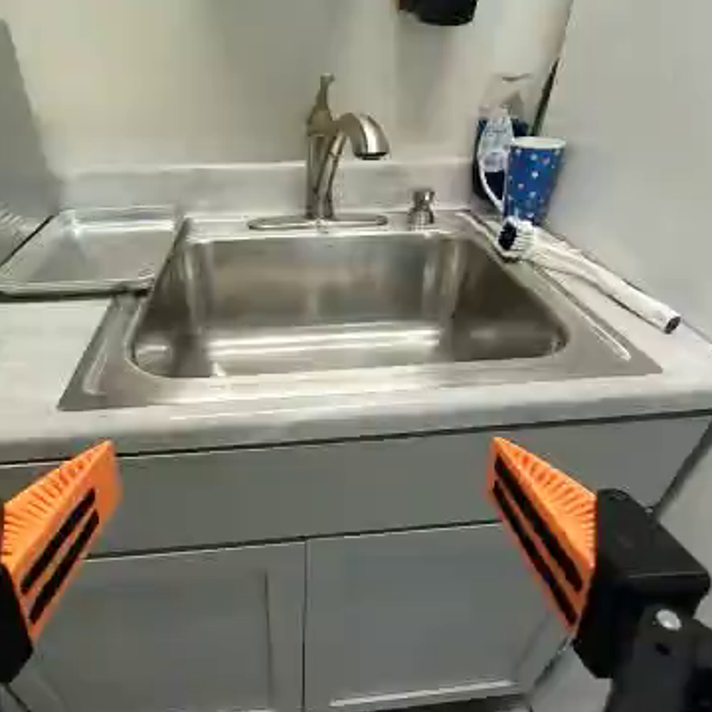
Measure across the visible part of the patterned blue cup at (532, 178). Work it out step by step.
Physical size ≈ 8.0 cm
Edges: (508, 174), (554, 182)
Apparent size = sqrt((554 - 508)^2 + (182 - 174)^2) = 47 px
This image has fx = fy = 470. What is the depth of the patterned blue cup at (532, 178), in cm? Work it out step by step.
Depth = focal length * physical size / apparent size = 470 * 8.0 / 47 = 80.0 cm
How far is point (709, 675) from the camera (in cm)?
10.0
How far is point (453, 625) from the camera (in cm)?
73.4
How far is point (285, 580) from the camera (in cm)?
60.1
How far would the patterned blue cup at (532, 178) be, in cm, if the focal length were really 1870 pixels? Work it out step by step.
Depth = focal length * physical size / apparent size = 1870 * 8.0 / 47 = 318.3 cm
